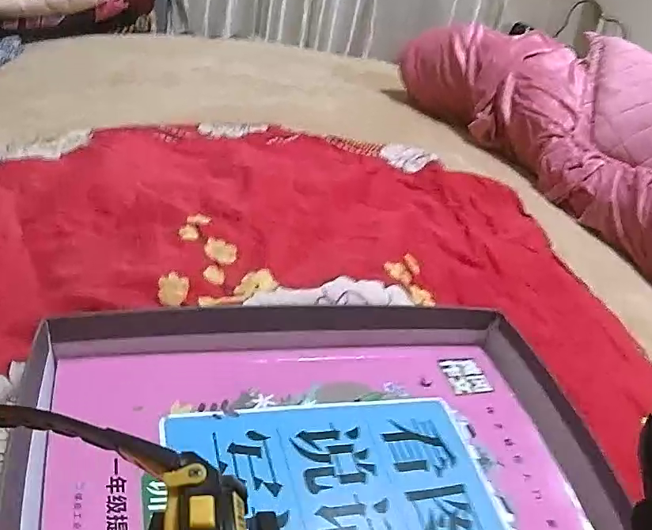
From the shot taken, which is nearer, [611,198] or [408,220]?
[408,220]

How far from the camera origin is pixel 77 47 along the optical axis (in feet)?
3.89

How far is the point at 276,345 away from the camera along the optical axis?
11.42 inches

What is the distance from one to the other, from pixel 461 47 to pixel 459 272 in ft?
2.41

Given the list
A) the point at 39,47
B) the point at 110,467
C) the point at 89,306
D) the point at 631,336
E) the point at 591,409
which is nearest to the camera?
the point at 110,467

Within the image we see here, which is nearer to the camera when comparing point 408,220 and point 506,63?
point 408,220

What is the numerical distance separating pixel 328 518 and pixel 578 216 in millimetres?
727

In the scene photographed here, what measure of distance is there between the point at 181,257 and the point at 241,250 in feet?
0.16

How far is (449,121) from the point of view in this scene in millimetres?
1025

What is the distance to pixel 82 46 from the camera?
1211 mm

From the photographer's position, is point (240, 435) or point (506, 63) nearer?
point (240, 435)

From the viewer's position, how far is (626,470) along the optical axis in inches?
11.03

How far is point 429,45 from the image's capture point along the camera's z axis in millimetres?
1016

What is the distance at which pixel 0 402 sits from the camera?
0.648ft

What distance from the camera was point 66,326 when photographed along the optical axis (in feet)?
0.78

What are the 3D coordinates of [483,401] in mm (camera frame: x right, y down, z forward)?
(105, 81, 296)

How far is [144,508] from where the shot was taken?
180 millimetres

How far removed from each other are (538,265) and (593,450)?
0.906 feet

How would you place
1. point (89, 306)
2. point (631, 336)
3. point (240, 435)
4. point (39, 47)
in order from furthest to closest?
point (39, 47), point (631, 336), point (89, 306), point (240, 435)

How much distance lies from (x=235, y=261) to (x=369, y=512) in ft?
0.69

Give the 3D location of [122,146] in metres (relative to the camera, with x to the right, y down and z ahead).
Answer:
(-0.209, -0.139, 0.485)

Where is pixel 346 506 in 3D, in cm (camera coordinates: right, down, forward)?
(1.3, 11.0, 20.6)

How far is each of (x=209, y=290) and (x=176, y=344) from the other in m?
0.06
